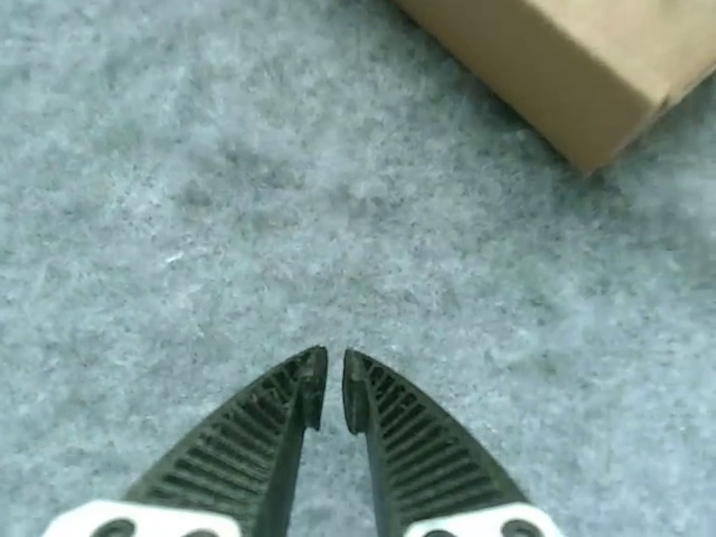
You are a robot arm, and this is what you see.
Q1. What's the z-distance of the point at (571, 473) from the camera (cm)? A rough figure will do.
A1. Somewhere near 13 cm.

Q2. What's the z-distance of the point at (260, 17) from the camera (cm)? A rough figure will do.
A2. Somewhere near 16 cm.

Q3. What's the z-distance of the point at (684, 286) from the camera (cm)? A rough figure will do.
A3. Somewhere near 13 cm.

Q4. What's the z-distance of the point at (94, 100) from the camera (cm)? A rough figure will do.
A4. Somewhere near 16 cm.

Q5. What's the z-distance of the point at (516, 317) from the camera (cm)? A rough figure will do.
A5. Somewhere near 14 cm.

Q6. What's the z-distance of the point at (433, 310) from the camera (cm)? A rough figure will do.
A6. Somewhere near 14 cm.

